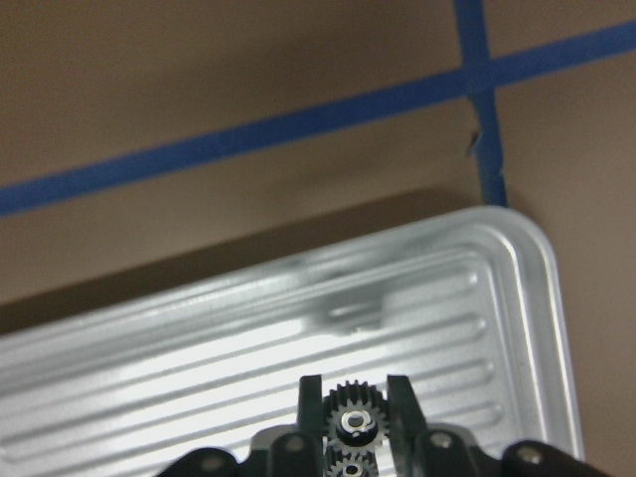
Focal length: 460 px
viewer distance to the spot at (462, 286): 180 mm
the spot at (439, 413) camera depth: 193 mm
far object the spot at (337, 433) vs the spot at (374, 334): the spot at (374, 334)
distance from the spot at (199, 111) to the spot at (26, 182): 69 mm
